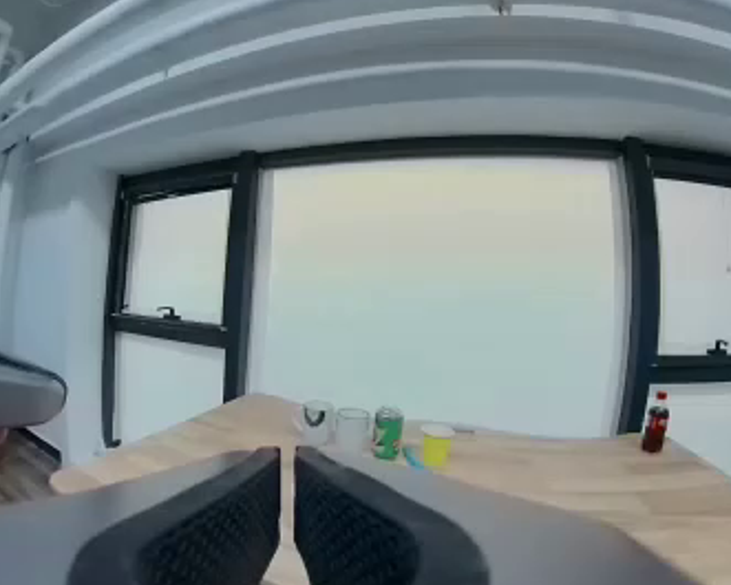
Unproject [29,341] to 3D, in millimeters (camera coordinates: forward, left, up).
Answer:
(1386, 2013, -323)

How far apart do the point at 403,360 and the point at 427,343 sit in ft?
0.396

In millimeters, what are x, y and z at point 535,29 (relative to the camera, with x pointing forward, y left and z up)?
(945, -624, 872)

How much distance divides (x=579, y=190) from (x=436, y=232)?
2.073 feet

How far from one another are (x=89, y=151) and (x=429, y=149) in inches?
70.75

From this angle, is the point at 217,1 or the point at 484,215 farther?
the point at 484,215

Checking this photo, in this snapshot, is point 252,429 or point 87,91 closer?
point 252,429

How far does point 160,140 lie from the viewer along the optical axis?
126.2cm

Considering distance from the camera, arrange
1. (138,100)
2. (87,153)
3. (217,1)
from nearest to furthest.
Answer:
(217,1), (138,100), (87,153)

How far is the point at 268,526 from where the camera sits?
0.286ft

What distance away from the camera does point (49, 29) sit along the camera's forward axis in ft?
4.213

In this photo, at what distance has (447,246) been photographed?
1.374 meters

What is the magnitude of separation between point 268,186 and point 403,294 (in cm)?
81.7

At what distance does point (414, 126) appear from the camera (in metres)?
1.269

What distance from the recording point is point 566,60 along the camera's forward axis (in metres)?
1.002

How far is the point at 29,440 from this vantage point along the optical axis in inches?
56.61

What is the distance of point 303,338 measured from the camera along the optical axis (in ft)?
4.753

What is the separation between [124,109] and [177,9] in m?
0.802

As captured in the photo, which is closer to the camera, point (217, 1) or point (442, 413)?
point (217, 1)

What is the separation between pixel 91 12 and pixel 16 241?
1.575m

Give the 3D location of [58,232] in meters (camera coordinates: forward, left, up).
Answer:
(1.376, 1.720, 0.344)

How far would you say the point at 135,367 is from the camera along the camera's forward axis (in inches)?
62.13

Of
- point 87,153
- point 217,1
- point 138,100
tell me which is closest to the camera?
point 217,1
